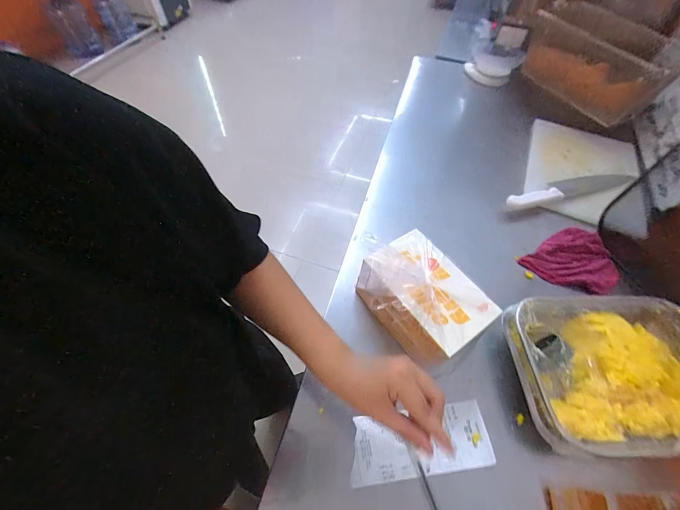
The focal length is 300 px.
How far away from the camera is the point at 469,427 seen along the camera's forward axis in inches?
16.76

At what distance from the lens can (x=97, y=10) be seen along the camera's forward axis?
195.4 cm

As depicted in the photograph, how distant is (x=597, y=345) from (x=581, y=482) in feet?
0.612

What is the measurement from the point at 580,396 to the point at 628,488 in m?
0.108

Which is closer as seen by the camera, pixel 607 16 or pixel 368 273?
pixel 368 273

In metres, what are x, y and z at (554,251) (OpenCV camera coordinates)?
(0.419, -0.008, 0.581)

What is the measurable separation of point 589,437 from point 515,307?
183mm

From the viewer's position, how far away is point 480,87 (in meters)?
1.001

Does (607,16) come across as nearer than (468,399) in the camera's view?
No

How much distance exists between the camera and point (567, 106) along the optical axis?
0.785m

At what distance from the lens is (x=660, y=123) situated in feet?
2.383

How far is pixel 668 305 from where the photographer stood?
1.497ft

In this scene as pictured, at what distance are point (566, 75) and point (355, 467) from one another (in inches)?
41.71

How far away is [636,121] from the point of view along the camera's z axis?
747 millimetres

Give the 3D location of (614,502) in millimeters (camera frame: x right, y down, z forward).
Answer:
(345, 311, 375)

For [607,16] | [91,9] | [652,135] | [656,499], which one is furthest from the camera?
[91,9]

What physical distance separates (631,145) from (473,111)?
0.415m

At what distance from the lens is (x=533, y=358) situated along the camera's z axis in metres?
0.421

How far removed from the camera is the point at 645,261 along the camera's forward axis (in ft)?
2.179

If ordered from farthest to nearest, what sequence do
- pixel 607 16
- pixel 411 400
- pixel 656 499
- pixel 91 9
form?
pixel 91 9, pixel 607 16, pixel 656 499, pixel 411 400

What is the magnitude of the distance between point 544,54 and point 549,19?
8.8 centimetres

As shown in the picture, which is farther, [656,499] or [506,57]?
[506,57]

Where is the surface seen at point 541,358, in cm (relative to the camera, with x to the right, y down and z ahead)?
(28.0, 14.4, 41.5)
